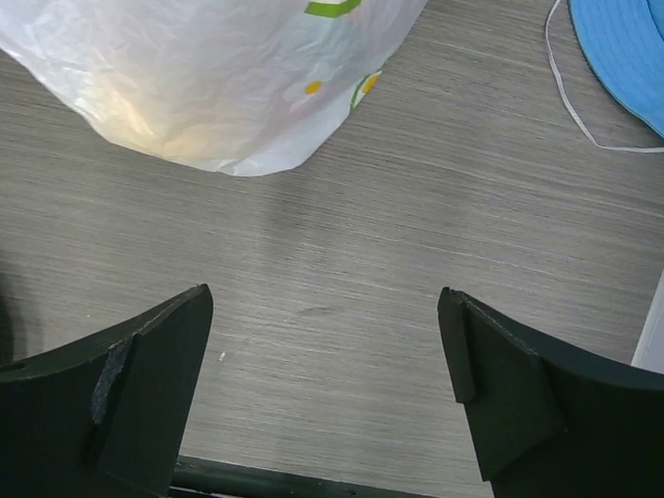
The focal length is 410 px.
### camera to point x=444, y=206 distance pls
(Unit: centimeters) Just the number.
32.9

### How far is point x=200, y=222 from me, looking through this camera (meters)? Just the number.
0.318

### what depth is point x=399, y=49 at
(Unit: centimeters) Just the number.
30.8

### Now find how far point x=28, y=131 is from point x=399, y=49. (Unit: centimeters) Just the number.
28.5

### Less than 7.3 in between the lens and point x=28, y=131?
nope

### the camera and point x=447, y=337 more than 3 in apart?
yep

